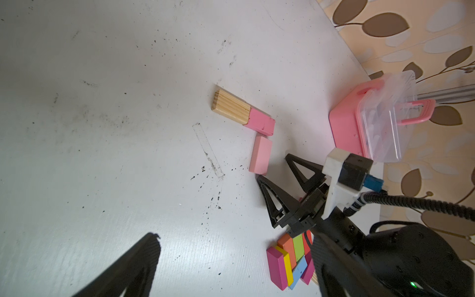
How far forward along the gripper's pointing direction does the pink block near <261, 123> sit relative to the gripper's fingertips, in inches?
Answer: approx. 8.2 inches
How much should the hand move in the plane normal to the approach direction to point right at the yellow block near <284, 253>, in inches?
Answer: right by 3.4 inches, then down by 8.2 inches
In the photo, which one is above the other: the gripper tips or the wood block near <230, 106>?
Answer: the wood block near <230, 106>
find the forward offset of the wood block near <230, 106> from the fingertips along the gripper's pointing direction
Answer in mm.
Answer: approx. 185 millimetres
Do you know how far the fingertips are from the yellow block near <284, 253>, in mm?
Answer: approx. 259 millimetres
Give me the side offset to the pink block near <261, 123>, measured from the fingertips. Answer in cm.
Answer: right by 4.2 centimetres
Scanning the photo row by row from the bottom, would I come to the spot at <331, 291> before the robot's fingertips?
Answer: yes
